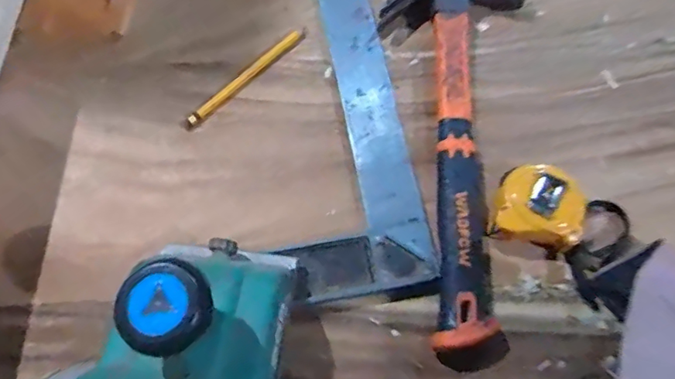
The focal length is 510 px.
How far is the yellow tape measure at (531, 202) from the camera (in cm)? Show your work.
Opposite edges: (493, 197), (585, 217)
True size across the view ≈ 6.8 cm
Size in the image = √((585 − 493)² + (217 − 197)²) = 94 px
Depth = focal length × true size ÷ size in the image = 510 × 6.8 ÷ 94 = 36.9 cm
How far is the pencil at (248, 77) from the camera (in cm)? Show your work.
Opposite edges: (186, 126), (304, 28)
True size across the view ≈ 13.4 cm
Size in the image = √((304 − 186)² + (126 − 28)²) = 153 px
Depth = focal length × true size ÷ size in the image = 510 × 13.4 ÷ 153 = 44.7 cm
